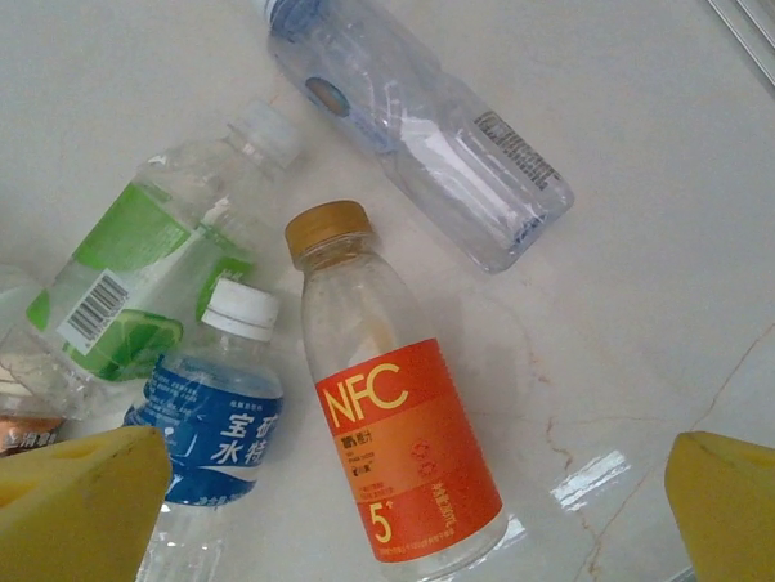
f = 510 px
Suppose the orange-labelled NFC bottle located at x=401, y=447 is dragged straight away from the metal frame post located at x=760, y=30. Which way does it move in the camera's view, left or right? left
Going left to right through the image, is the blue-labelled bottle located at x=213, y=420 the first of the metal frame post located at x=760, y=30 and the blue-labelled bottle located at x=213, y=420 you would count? yes
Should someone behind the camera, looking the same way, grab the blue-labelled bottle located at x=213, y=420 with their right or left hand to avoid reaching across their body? left
